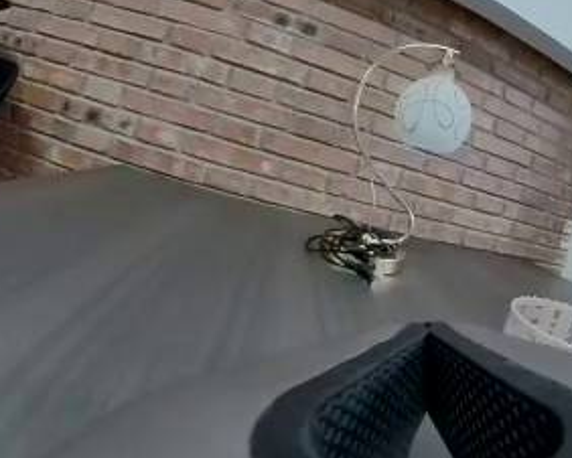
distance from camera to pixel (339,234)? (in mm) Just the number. 521
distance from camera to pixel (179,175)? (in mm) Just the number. 778
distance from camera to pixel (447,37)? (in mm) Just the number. 653
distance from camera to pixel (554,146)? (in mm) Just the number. 710
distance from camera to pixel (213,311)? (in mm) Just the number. 317
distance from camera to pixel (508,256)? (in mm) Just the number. 791
